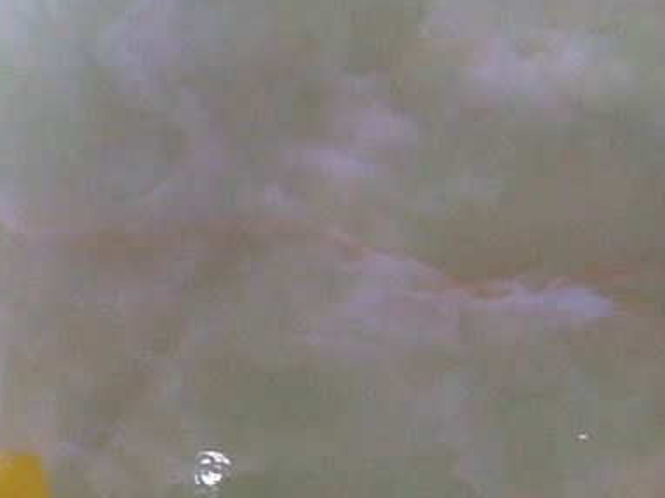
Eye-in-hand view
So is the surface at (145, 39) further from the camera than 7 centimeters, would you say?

yes

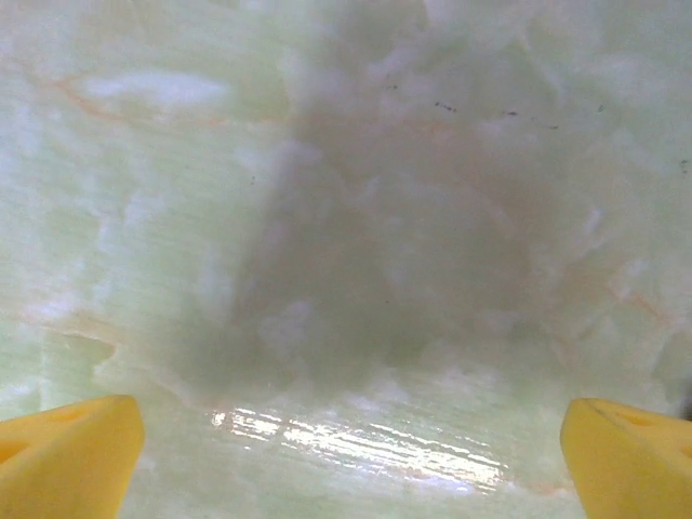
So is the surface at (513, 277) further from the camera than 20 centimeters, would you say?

no

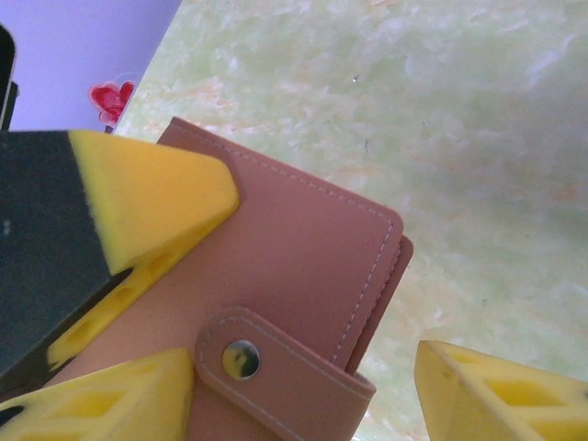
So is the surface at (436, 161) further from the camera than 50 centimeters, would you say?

no

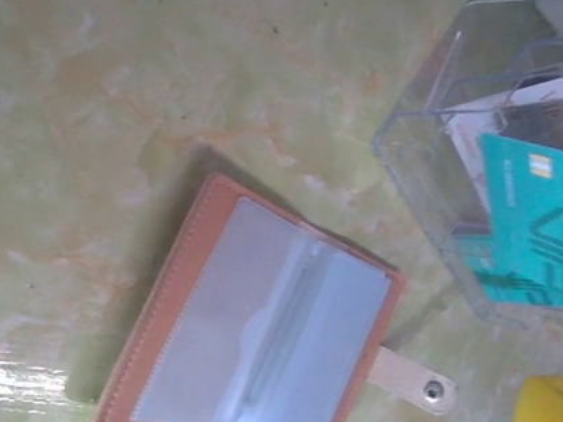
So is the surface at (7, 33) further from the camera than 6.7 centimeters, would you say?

yes

